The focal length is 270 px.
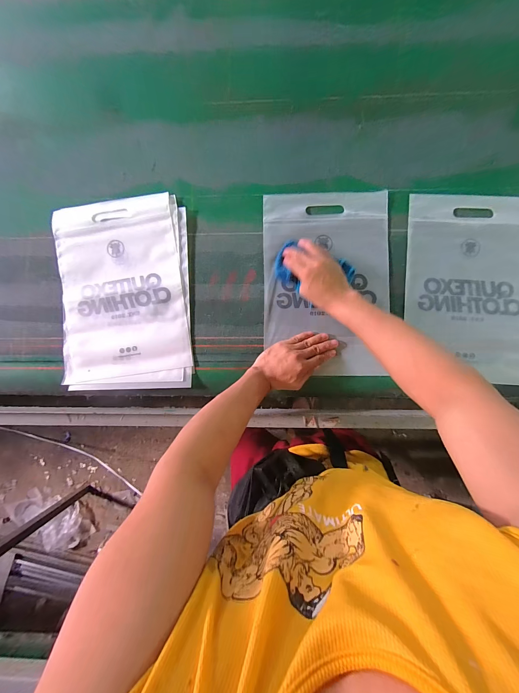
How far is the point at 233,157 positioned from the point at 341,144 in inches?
8.84

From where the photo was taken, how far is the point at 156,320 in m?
0.56

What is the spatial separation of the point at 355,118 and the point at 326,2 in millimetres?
268

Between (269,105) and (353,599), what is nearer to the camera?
(353,599)

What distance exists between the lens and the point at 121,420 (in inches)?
22.49

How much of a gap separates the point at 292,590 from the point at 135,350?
18.94 inches

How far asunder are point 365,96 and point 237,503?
2.801 ft

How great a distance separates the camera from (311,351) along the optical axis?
0.53 meters

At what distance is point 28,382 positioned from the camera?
0.56 meters

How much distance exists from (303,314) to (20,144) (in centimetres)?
71.6

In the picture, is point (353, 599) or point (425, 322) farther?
point (425, 322)

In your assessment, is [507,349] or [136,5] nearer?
[507,349]

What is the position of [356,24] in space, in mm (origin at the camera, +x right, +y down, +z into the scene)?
(206, -682, 573)

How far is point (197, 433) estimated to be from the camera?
34.3cm

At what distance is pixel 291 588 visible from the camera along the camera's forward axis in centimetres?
22.4

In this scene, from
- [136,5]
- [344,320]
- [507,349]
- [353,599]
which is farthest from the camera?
[136,5]

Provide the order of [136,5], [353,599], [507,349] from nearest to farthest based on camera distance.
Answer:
[353,599]
[507,349]
[136,5]

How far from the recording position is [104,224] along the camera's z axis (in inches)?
22.22

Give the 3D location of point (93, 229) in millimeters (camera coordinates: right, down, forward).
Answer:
(-345, -243, 563)

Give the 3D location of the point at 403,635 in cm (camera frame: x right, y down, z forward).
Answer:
(8.6, 17.1, 16.1)

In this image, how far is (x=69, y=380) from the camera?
551 mm

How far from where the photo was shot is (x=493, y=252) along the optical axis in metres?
0.53

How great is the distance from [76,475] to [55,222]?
133.2cm
